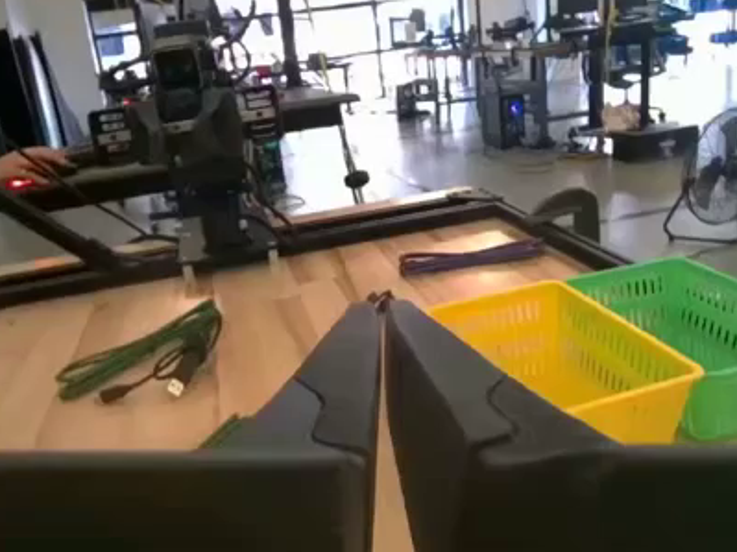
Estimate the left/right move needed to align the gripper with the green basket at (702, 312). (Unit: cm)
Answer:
My estimate is 27.7 centimetres to the right.
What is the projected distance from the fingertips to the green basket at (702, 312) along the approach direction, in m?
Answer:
Close to 0.306 metres.
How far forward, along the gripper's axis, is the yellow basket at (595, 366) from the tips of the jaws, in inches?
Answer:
10.1 inches in the pointing direction.
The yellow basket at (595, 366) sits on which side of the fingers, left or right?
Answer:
Right, no doubt.
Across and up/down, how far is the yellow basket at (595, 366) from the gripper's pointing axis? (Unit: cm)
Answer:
Move 17.6 centimetres to the right and 18.3 centimetres down.
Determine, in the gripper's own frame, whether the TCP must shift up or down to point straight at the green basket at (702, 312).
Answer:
For pointing at the green basket at (702, 312), the required vertical shift in the gripper's own frame is down.
